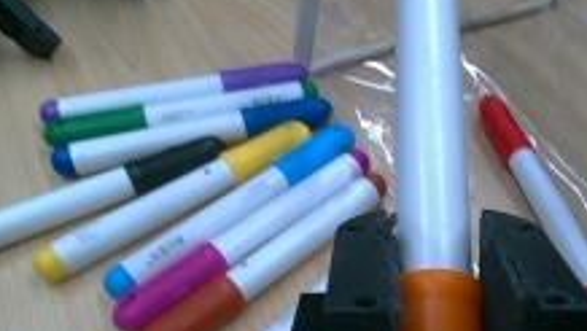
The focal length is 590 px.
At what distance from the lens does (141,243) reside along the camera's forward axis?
0.878 feet

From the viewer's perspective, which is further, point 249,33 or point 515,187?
point 249,33

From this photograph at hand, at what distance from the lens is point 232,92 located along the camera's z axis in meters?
0.321

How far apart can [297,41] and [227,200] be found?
0.355 feet

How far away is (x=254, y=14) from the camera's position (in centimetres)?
39.5

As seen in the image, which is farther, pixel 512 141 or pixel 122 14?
pixel 122 14

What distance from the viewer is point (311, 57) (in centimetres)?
34.9

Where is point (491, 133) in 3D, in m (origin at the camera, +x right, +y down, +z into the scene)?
(0.105, -0.018, 0.302)

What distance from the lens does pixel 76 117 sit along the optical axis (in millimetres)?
307

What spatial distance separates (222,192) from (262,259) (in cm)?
4.8

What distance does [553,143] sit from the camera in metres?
0.308

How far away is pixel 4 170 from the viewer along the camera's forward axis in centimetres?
30.2

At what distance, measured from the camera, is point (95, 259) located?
25.8cm

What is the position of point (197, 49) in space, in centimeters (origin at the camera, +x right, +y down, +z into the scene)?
(-5.5, -6.8, 36.9)

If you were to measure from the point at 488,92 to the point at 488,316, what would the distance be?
275 millimetres

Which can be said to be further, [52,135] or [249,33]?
[249,33]

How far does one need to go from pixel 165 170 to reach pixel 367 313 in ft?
0.733
